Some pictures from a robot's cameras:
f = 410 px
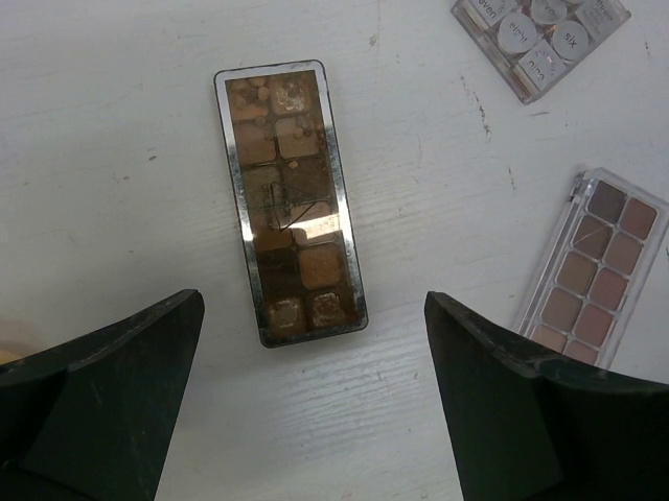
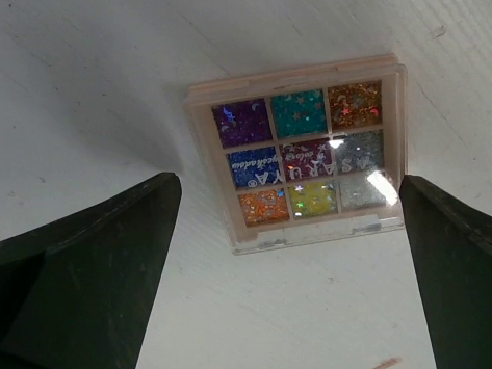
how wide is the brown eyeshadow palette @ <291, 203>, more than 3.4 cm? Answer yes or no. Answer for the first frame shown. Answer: Yes
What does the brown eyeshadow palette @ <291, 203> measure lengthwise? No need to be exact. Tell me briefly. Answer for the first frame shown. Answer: Best guess, 13 cm.
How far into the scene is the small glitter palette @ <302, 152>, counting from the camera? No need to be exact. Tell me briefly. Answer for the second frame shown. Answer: I'd say 15 cm.
